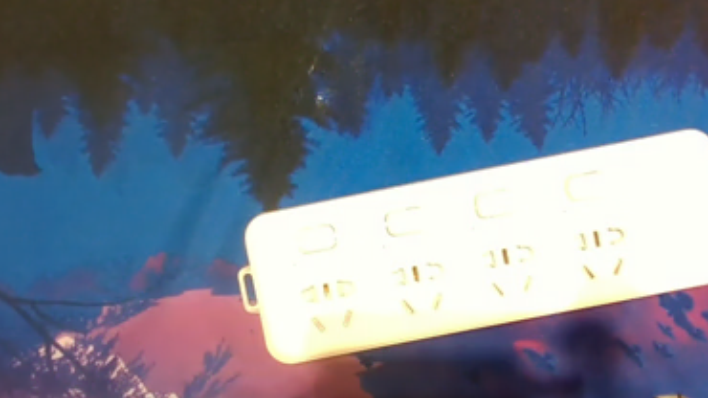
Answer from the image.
1. Find the depth of the spot at (450, 299). I need it in cm. Just the number.
40.3
2. What's the depth of the spot at (450, 165) in this frame, in cm? Just the number.
42.9
3. I'd like to know the distance between the spot at (215, 247) and the spot at (450, 299). I need it in cm. Just the number.
11.7
4. please estimate depth for the spot at (636, 155)
I need it in cm. Just the number.
40.7
5. Please tell me the depth of the spot at (418, 171) as seen from the camera. I need it in cm. Just the number.
42.8
6. What distance separates the spot at (636, 155) from the spot at (333, 192), in cm? Just the number.
14.2
7. Range to the spot at (66, 328), in cm? Just the number.
42.1
8. Guess how far the spot at (333, 192) is from the lens. I need it in cm. Just the number.
42.6
